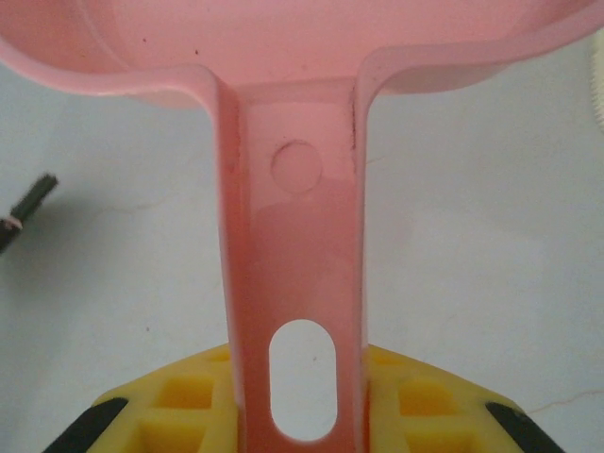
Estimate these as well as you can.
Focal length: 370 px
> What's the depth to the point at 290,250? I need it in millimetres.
73 mm from the camera.
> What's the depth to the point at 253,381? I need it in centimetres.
About 7.5 cm.
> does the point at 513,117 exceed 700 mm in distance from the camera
no
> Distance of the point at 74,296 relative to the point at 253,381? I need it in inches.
Approximately 15.5 in.
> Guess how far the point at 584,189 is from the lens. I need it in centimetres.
It's roughly 30.5 cm from the lens.
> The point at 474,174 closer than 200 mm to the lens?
no
